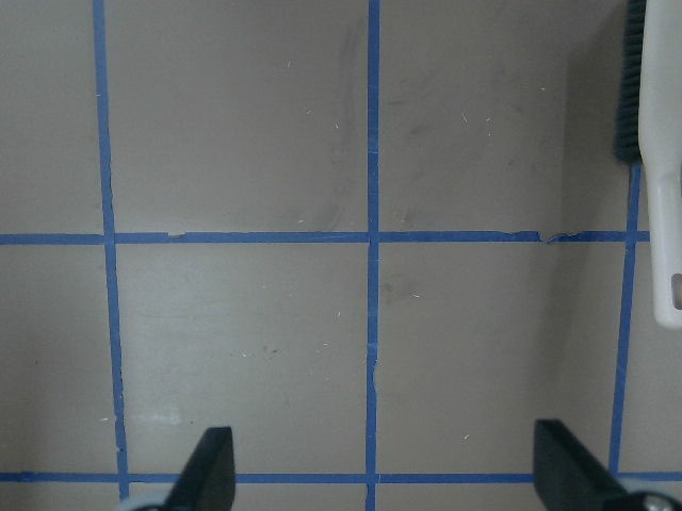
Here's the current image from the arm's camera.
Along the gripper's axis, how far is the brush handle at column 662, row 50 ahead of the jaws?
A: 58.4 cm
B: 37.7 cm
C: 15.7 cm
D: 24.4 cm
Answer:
D: 24.4 cm
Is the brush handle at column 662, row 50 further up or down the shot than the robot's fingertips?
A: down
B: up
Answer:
B: up
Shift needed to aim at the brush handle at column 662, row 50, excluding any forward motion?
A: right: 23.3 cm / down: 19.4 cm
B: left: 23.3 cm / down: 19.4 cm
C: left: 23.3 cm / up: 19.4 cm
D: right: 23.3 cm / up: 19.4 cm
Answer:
D: right: 23.3 cm / up: 19.4 cm
